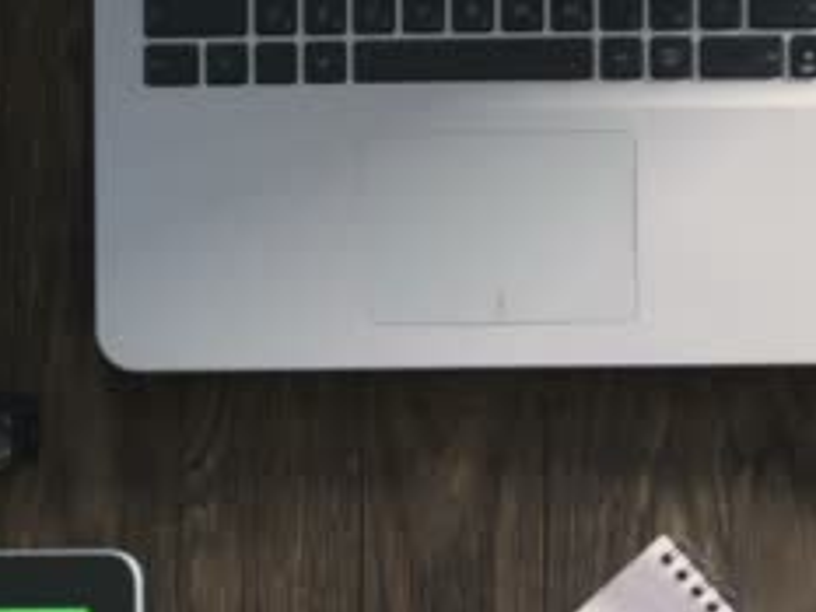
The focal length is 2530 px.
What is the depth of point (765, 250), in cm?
95.4
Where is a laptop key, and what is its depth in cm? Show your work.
Pixel: (474, 61)
Opposite edges: (351, 68), (593, 61)
Apparent size = √((593 - 351)² + (68 - 61)²) = 242 px
Physical size ≈ 9.1 cm
Depth = focal length · physical size / apparent size = 2530 · 9.1 / 242 = 95.1 cm
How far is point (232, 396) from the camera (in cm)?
99.8
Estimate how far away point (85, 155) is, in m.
0.993
